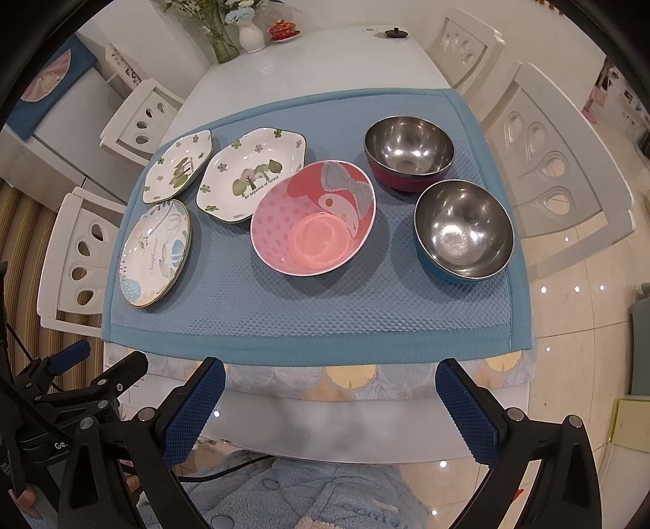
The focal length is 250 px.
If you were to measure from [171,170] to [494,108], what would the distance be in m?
0.699

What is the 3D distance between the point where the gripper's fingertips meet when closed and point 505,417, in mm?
91

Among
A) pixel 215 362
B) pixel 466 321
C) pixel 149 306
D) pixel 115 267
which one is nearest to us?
pixel 215 362

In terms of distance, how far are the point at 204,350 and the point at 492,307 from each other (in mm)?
382

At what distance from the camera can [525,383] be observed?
23.3 centimetres

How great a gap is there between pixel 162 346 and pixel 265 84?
649mm

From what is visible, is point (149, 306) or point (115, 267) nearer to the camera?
point (149, 306)

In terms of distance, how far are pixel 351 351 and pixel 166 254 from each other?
34.0 cm

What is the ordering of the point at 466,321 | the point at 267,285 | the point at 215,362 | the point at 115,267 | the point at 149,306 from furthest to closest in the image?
the point at 115,267
the point at 149,306
the point at 267,285
the point at 466,321
the point at 215,362

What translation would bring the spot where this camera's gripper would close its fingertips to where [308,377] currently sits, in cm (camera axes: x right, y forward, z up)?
(-2.3, 15.6, -6.9)

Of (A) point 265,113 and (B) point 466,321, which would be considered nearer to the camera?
(B) point 466,321

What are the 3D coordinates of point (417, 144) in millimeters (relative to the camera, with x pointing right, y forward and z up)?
(123, 285, 197)

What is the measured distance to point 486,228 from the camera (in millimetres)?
237

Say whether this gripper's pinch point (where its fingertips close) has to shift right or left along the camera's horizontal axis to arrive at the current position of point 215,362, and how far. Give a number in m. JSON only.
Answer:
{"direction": "left", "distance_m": 0.050}

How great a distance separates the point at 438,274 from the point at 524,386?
199 mm

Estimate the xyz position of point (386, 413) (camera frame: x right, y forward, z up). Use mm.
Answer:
(70, 263, -145)

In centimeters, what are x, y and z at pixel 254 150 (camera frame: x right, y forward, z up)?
(-12.5, 37.7, 24.2)

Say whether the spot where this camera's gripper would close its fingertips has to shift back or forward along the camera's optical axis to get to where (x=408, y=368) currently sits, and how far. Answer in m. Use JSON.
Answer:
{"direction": "forward", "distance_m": 0.135}

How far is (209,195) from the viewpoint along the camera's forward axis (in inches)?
14.04

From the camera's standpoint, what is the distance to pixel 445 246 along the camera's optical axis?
0.262 m

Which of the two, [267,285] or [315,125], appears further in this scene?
[315,125]

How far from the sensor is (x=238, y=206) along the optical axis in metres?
0.354

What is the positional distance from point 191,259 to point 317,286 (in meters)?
0.217

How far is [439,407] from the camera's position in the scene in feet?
0.828

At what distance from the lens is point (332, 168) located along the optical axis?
0.881ft

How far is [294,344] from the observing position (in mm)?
294

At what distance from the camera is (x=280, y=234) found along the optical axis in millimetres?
308
